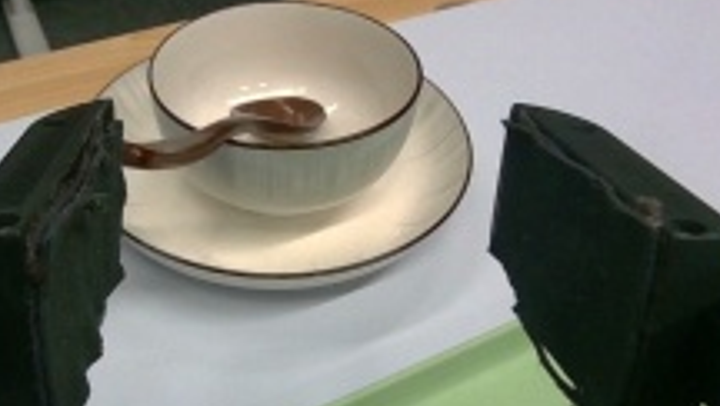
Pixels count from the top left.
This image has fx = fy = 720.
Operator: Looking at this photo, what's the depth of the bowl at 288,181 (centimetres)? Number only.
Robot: 27.5
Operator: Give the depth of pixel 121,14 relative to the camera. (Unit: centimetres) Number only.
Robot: 168.2
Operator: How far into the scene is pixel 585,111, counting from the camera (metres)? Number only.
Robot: 0.424
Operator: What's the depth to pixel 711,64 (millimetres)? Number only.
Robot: 474
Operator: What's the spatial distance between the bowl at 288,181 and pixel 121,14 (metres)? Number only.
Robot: 1.580
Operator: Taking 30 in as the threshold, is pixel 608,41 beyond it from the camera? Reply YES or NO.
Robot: NO
